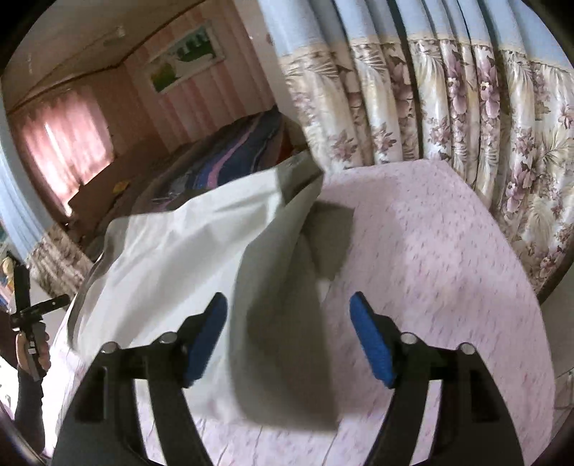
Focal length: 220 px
Determine whether the point at (384, 178) is located at a distance greater than 150 millimetres from the camera. Yes or no?
Answer:
yes
How far is the point at (148, 115) located from the point at (415, 343)? Use a full sentence.
Answer:
The straight-line distance between the point at (148, 115) and the point at (415, 343) is 4218 millimetres.
is the camera less than 2000 millimetres away from the point at (198, 89)
Yes or no?
Answer:
no
How far back from the lens is the point at (148, 115)? Use a full sentence.
Answer:
The distance from the camera to the point at (148, 115) is 2808 millimetres.
What's the depth to the point at (362, 110)? Use a full sentence.
Answer:
The point at (362, 110) has a depth from the camera of 337 millimetres.
How far away does the point at (225, 54) sit from the point where this was shot? Use a full sentence.
Answer:
The point at (225, 54) is at a depth of 2174 millimetres.
Estimate the distance that separates the point at (198, 89) and the point at (352, 64). Use a full sentence.
Answer:
Going straight from the point at (198, 89) to the point at (352, 64) covers 3260 millimetres.
